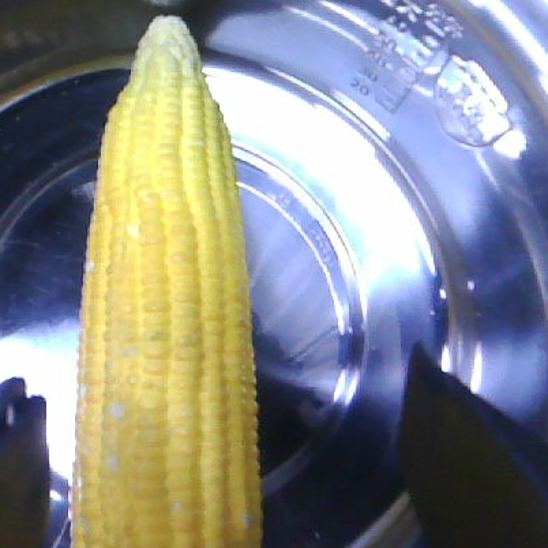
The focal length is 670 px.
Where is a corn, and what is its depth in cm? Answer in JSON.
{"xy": [165, 500], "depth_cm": 15.6}
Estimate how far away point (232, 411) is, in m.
0.17
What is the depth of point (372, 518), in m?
0.21
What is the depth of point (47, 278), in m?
0.23
